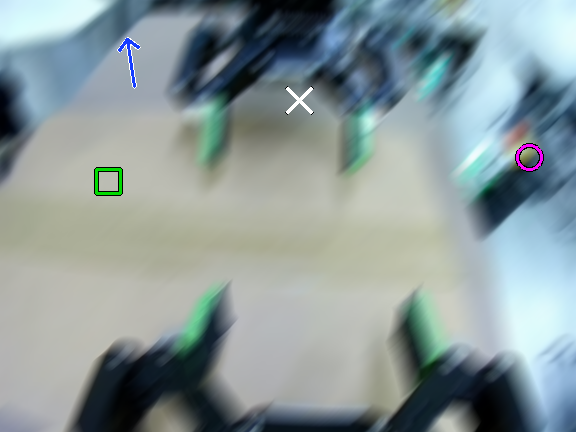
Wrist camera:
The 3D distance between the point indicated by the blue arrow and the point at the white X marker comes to 38.6 cm.
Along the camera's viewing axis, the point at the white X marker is 45.4 cm out.
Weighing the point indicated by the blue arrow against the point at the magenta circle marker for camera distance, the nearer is the point indicated by the blue arrow.
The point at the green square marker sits 20.7 cm from the camera.
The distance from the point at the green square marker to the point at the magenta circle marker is 85.0 cm.
